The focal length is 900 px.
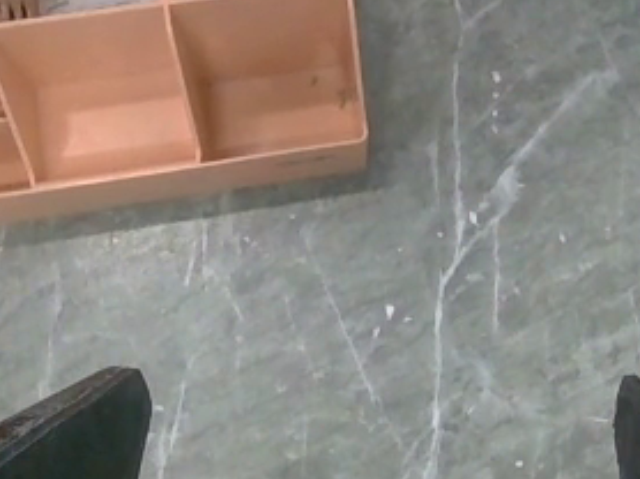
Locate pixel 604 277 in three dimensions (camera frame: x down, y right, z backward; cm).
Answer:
(2.0, 15.2, -46.8)

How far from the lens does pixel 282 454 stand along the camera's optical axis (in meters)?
0.45

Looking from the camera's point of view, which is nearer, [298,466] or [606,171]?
[298,466]

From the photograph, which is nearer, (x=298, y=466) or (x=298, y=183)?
(x=298, y=466)

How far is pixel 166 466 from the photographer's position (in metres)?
0.45

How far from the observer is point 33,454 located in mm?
110

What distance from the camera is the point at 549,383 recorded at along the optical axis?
1.493ft

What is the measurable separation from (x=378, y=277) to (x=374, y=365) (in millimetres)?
46

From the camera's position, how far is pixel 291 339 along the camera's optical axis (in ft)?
1.53

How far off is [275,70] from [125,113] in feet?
0.27

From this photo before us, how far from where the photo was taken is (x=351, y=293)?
0.47m

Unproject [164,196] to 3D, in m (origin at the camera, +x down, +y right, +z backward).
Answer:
(-0.022, -0.079, -0.480)

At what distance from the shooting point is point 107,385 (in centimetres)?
13.7

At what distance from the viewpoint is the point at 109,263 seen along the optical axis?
1.578 ft

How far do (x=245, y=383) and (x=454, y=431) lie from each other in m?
0.11

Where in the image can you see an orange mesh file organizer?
[26, 118]

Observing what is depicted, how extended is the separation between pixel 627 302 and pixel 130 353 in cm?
26.0
